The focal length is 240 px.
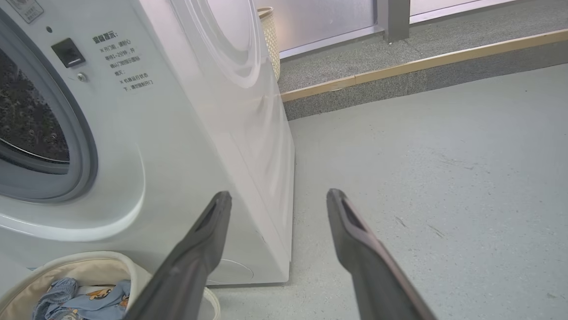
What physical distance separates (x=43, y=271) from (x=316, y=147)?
28.28 inches

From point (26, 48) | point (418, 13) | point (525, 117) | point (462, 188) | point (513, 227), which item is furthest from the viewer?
point (418, 13)

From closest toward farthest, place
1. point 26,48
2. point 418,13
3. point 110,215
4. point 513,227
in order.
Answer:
1. point 26,48
2. point 110,215
3. point 513,227
4. point 418,13

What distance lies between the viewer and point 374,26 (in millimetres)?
1128

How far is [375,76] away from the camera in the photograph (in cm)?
87.7

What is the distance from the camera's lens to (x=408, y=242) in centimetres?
49.5

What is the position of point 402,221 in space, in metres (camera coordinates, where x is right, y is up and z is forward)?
(0.259, -0.134, 0.536)

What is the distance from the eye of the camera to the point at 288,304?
45.3cm

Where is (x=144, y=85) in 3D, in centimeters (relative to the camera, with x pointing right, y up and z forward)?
(-12.2, 6.5, 20.9)

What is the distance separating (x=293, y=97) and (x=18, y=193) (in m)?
0.787

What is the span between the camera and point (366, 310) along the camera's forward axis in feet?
0.223

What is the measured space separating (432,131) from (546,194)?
30.6cm

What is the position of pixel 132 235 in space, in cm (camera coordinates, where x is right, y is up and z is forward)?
(-24.0, -11.9, 37.2)

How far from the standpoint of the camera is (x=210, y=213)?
9.0cm

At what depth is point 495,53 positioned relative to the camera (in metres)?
0.812

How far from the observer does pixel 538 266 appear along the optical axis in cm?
40.0

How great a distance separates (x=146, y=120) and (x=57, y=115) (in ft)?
0.373

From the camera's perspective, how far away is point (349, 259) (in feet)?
0.267

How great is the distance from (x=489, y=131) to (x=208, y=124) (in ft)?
2.553

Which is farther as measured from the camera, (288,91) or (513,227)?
(288,91)

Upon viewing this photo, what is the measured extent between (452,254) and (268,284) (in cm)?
35.8

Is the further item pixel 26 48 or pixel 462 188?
pixel 462 188

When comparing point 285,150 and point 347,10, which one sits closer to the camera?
point 285,150
